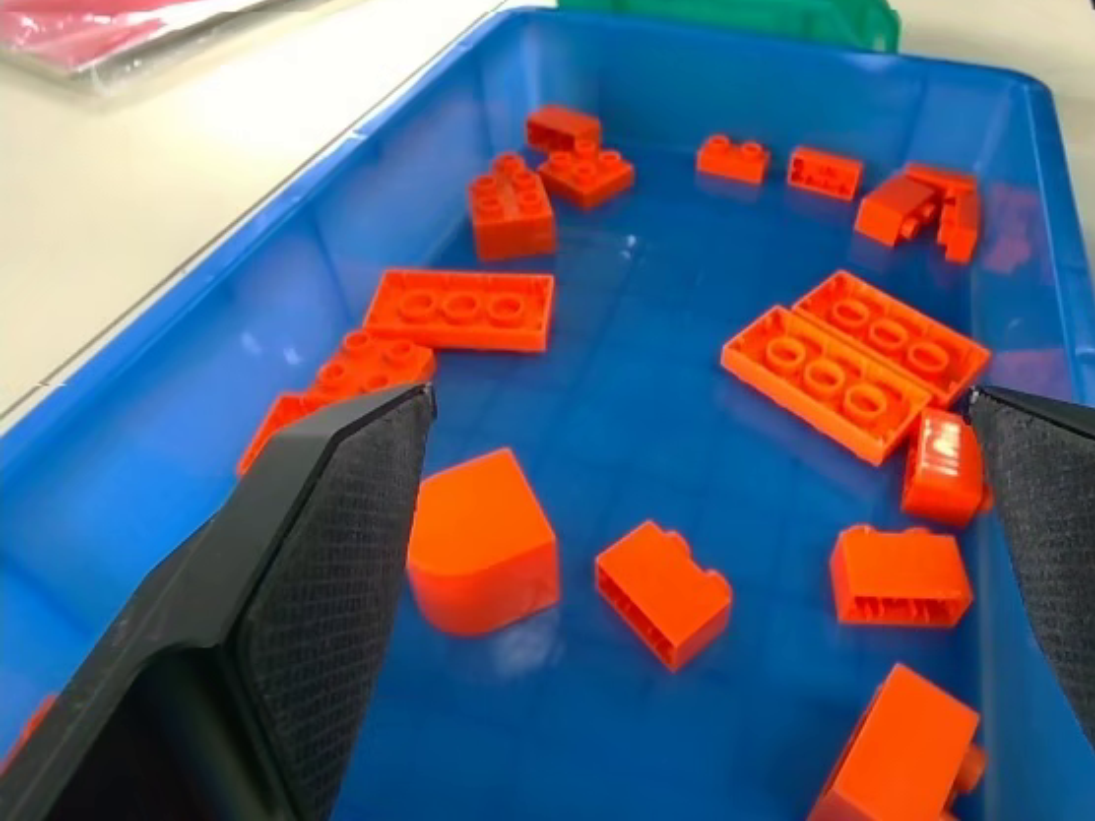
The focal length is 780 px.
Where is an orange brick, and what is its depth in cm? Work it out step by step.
Location: (808, 369)
Opposite edges: (748, 328), (906, 431)
Span in pixels = √((906 − 748)² + (431 − 328)²) = 189 px
True span ≈ 5.9 cm
Depth = focal length × true span / span in pixels = 780 × 5.9 / 189 = 24.3 cm
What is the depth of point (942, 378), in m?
0.239
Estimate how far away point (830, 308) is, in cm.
26.1
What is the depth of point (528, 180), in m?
0.292
